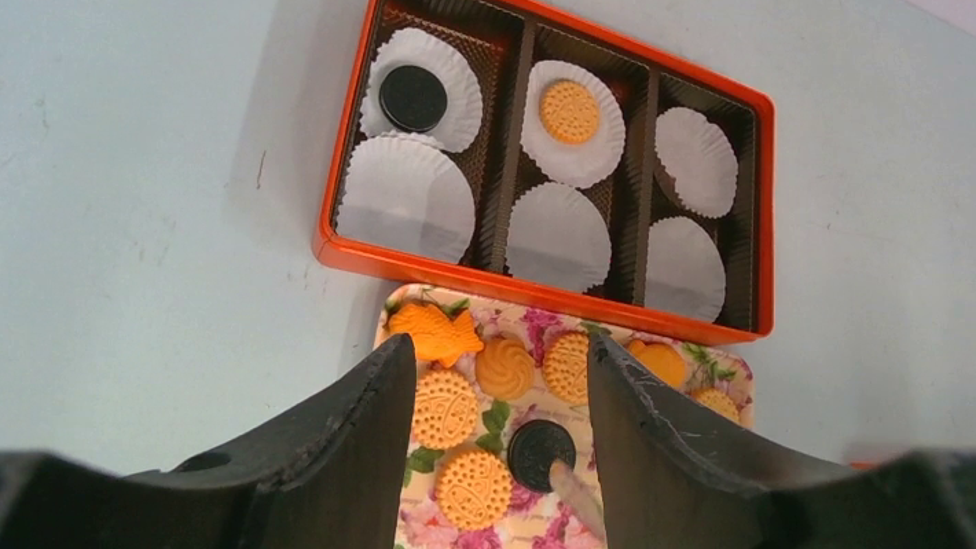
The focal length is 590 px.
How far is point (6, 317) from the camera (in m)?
0.302
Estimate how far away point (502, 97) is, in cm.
41.2
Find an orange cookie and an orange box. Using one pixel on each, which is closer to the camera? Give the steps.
Orange cookie: pixel (472, 487), depth ≈ 36.2 cm
Orange box: pixel (509, 32), depth ≈ 42.0 cm
Depths: 36.2 < 42.0
Closer: orange cookie
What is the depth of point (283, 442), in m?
0.080
